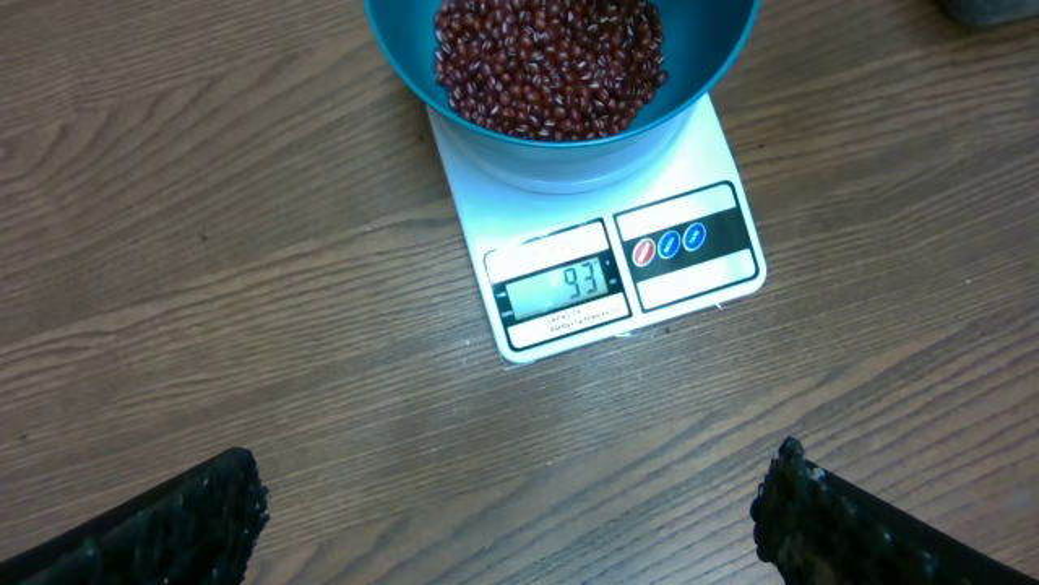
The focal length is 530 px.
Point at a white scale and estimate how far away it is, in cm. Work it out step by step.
Position in the image: (607, 259)
Opposite edges: (466, 241), (733, 159)
Apparent size = sqrt((733 - 466)^2 + (241 - 159)^2) = 279 px
Real size ≈ 15.2 cm
Distance from the camera = focal length * real size / apparent size = 530 * 15.2 / 279 = 28.9 cm
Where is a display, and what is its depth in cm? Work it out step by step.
Position in the image: (572, 283)
Opposite edges: (512, 303), (603, 273)
Apparent size = sqrt((603 - 512)^2 + (303 - 273)^2) = 96 px
Real size ≈ 5.1 cm
Distance from the camera = focal length * real size / apparent size = 530 * 5.1 / 96 = 28.2 cm
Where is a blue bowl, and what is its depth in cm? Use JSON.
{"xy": [708, 25], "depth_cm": 24.7}
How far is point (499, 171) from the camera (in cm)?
27.0
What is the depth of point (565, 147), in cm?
20.5
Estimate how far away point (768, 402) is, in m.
0.290
